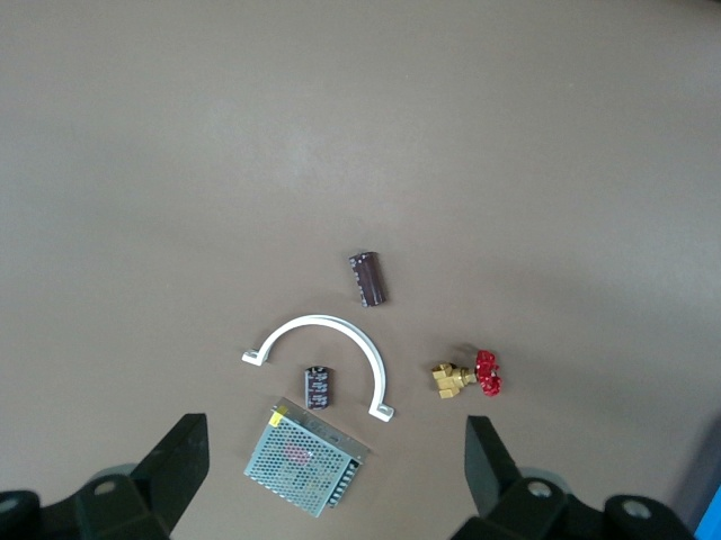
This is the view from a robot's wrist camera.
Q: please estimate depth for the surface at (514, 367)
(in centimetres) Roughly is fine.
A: approx. 51 cm
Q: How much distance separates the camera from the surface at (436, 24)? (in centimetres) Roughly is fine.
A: approx. 48 cm
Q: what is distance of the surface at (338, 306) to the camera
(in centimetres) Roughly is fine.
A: approx. 54 cm
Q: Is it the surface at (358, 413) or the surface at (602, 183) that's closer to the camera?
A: the surface at (602, 183)
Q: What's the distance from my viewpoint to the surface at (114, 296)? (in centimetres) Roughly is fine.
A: approx. 60 cm
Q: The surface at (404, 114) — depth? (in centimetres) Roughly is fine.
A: approx. 50 cm
